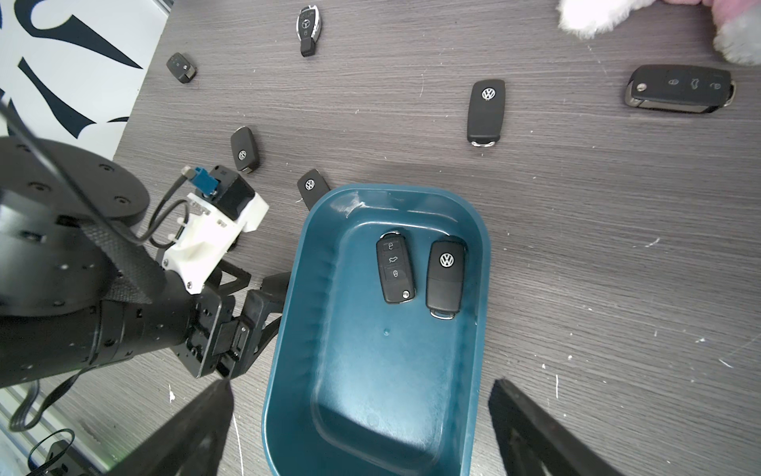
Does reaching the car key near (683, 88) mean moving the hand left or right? right
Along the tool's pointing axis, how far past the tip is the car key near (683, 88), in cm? 19.6 cm
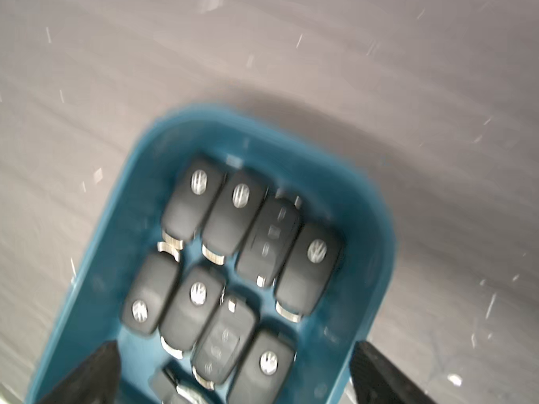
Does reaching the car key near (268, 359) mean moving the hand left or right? right
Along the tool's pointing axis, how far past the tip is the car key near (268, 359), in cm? 6.3 cm
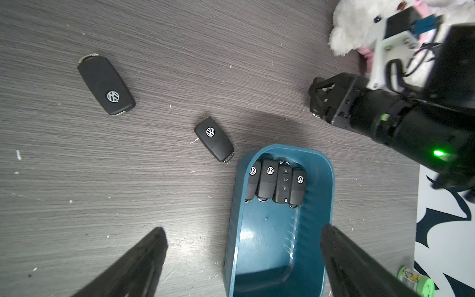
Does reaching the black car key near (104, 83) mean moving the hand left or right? left
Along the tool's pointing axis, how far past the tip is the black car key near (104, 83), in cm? 14.4 cm
